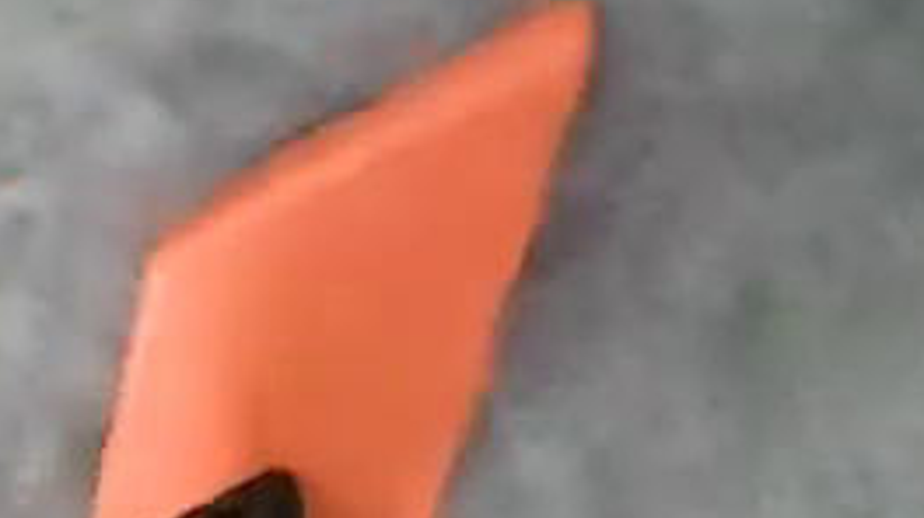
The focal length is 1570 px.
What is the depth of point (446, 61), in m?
0.11
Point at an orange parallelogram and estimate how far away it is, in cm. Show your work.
Location: (330, 334)
Edge pixels: (174, 230), (500, 339)
Size in pixels = √((500 − 174)² + (339 − 230)²) = 344 px
Actual size ≈ 2.5 cm
Distance = focal length × actual size ÷ size in pixels = 1570 × 2.5 ÷ 344 = 11.4 cm
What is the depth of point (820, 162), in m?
0.12
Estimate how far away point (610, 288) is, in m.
0.12
